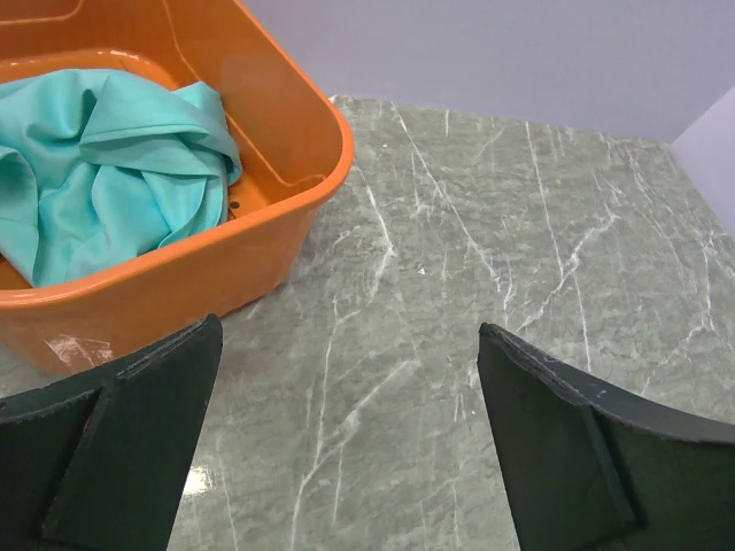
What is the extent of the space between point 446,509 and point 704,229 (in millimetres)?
665

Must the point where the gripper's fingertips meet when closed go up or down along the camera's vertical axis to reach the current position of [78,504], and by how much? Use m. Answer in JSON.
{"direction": "down", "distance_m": 0.022}

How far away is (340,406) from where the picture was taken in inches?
15.46

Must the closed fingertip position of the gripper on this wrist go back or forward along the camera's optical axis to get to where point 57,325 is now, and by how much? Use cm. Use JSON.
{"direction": "forward", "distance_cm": 9.5}

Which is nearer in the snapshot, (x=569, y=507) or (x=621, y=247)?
(x=569, y=507)

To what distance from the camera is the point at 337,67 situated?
59.2cm

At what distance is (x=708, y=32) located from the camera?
66.3 centimetres

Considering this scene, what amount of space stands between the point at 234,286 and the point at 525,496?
28.0 centimetres

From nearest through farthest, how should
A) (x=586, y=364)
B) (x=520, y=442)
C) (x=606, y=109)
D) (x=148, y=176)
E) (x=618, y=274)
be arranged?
(x=520, y=442) < (x=148, y=176) < (x=586, y=364) < (x=618, y=274) < (x=606, y=109)

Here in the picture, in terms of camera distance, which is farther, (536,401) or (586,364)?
(586,364)

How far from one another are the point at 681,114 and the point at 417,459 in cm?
80.8

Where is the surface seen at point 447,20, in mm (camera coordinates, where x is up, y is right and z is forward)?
(329, 104, 568)

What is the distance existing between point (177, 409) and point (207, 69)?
0.425 m

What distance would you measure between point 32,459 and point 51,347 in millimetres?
251

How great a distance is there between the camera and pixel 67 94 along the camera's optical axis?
0.363 metres

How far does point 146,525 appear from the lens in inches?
3.99

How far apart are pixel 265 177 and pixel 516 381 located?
37.2 cm

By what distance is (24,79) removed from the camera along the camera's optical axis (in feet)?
1.251

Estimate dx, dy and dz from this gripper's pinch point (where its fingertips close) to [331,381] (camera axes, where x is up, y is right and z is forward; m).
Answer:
(-0.075, -0.025, 0.253)

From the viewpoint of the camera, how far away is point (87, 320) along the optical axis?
256 mm

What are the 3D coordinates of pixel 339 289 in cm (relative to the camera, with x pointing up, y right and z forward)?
(-1.2, -2.7, 45.5)

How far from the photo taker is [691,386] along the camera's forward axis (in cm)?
53.4

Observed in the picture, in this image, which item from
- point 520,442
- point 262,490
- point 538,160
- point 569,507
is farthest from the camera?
point 538,160

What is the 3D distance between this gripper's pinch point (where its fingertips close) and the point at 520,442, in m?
0.063

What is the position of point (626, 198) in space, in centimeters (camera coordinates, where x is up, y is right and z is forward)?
(12.7, 41.3, 70.6)

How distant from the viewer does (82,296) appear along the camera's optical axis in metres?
0.210

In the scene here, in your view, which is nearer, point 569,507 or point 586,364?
point 569,507
